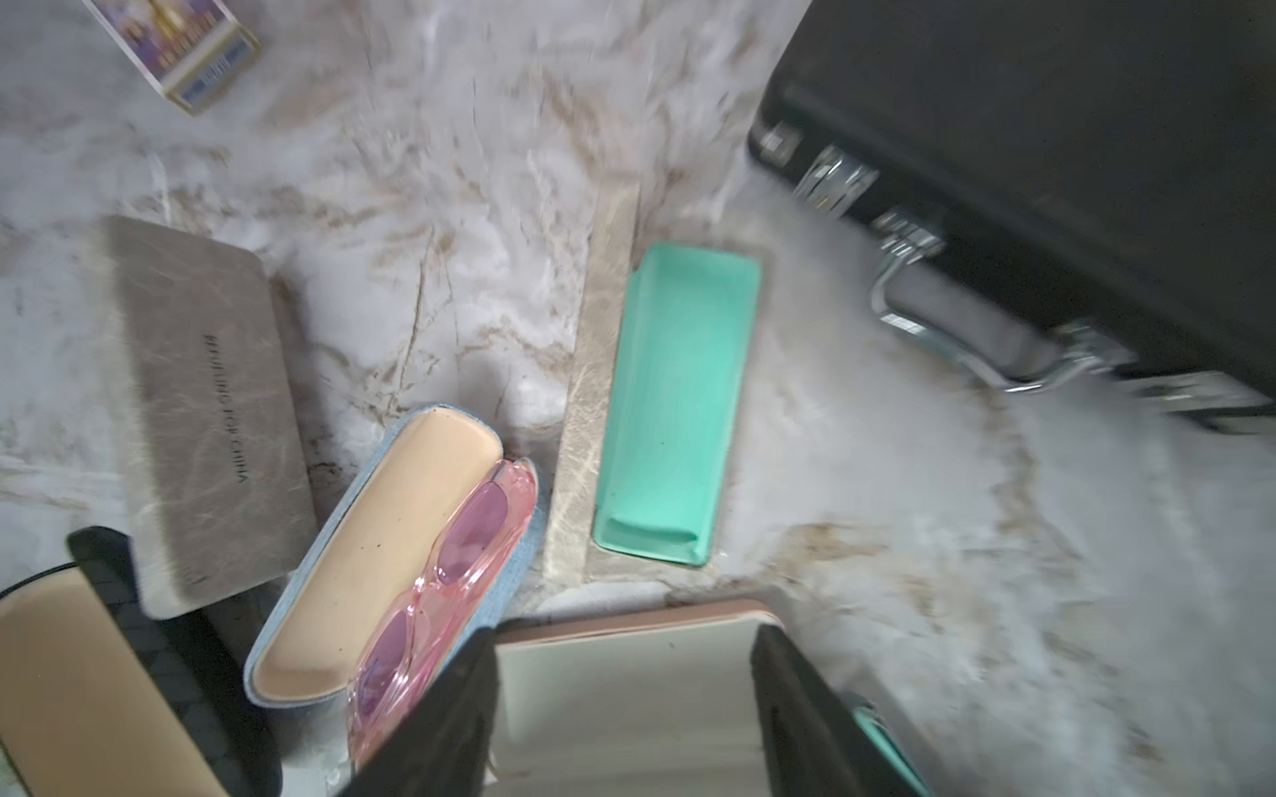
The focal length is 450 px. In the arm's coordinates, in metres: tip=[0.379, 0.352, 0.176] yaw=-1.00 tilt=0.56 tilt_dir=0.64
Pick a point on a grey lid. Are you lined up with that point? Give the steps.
Grey lid: pixel (594, 387)
Going straight down, the gripper lands at: (644, 522)
Offset right in the image ≈ -0.019 m
Offset up in the image ≈ 0.062 m
Image right, in the arm's axes = (cos(yaw), sin(yaw)) = (cos(-1.00), sin(-1.00)) = (0.540, -0.841)
Image up, in the arm's axes = (-sin(yaw), cos(yaw)) = (0.841, 0.540)
Move = offset right × image right + offset up × image up = -0.019 × (0.540, -0.841) + 0.062 × (0.841, 0.540) = (0.042, 0.049) m
Goal = tip + move = (0.379, 0.352) + (0.042, 0.049) = (0.421, 0.401) m
Distance to move = √(0.042² + 0.049²) = 0.065 m
Lined up (within 0.02 m)? 0.065 ≥ 0.02, so no
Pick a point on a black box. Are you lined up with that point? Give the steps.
Black box: pixel (1037, 137)
Going straight down, the gripper lands at: (644, 522)
Offset right in the image ≈ 0.178 m
Offset up in the image ≈ 0.171 m
Image right, in the arm's axes = (cos(yaw), sin(yaw)) = (cos(-1.00), sin(-1.00)) = (0.540, -0.841)
Image up, in the arm's axes = (-sin(yaw), cos(yaw)) = (0.841, 0.540)
Move = offset right × image right + offset up × image up = 0.178 × (0.540, -0.841) + 0.171 × (0.841, 0.540) = (0.240, -0.057) m
Goal = tip + move = (0.379, 0.352) + (0.240, -0.057) = (0.619, 0.295) m
Distance to move = √(0.240² + (-0.057)²) = 0.247 m
Lined up (within 0.02 m)? 0.247 ≥ 0.02, so no
